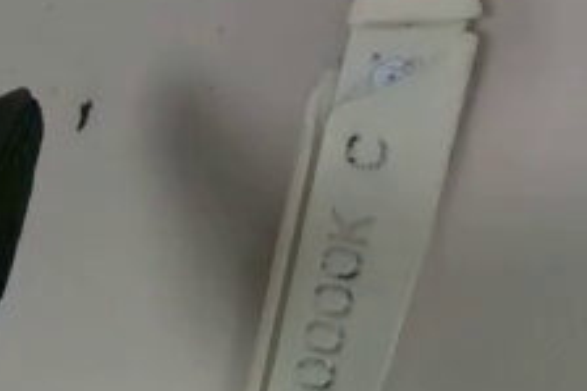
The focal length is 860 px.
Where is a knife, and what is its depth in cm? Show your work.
Position in the image: (381, 116)
Edges: (310, 104), (452, 139)
Size in the image = √((452 − 310)² + (139 − 104)²) = 146 px
Physical size ≈ 2.6 cm
Depth = focal length × physical size ÷ size in the image = 860 × 2.6 ÷ 146 = 15.3 cm
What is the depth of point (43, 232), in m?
0.160
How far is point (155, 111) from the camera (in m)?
0.158
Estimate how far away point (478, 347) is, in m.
0.161
